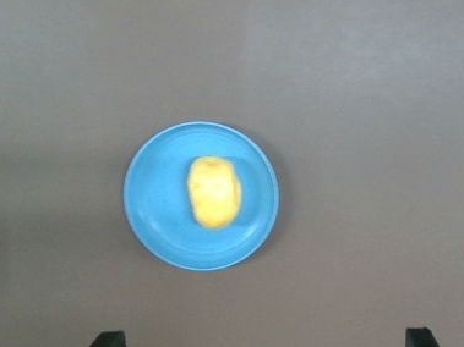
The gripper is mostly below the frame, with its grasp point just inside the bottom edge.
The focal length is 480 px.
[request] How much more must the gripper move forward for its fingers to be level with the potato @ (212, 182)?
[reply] about 425 millimeters
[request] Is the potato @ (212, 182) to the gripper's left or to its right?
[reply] left
